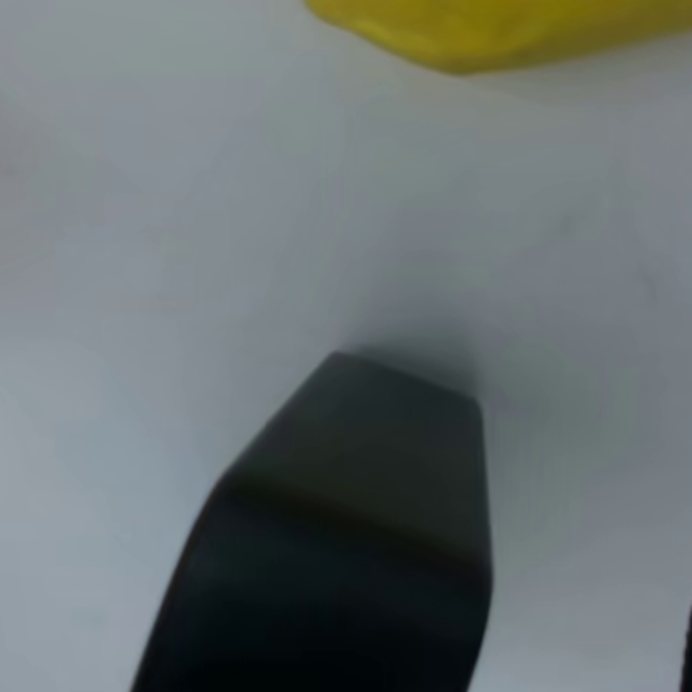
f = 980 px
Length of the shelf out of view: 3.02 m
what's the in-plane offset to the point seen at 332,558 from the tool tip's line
Right: 0.3 cm and up: 1.6 cm.
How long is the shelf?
The shelf is 3.02 m long.
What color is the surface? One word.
White
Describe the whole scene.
A black, tapered finger reaches up from the bottom of the photo over a plain, pale surface. Part of a smooth yellow object shows at the top edge. The image is rather blurry, and there is a soft shadow near the finger's tip.
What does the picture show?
A dark, tapered gripper finger points toward a yellow object that is partly in view over a pale surface.
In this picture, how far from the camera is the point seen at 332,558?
11.0 cm.
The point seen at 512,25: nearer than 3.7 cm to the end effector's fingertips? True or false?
False.
